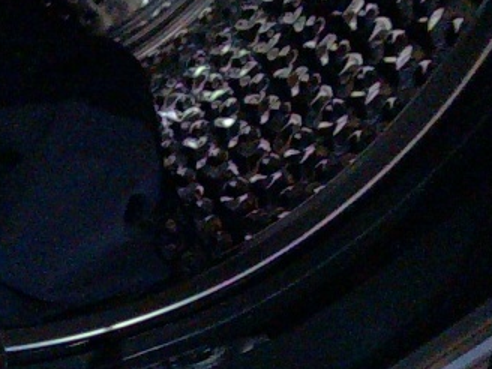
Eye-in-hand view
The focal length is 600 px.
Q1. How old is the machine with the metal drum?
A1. The photo can't tell me that.

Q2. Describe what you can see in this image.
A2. This is a dim, grainy close view of what looks like the inside of a washing machine or dryer drum. The metal drum wall has a shiny, bumpy texture, and a dark, bluish piece of fabric seems to be on the left. A dark curved rim with a bright edge sweeps across the lower part of the view.

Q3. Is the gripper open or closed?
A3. I can't tell, because the gripper isn't clearly visible in this dark photo.

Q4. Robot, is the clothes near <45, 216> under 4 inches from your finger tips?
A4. No.

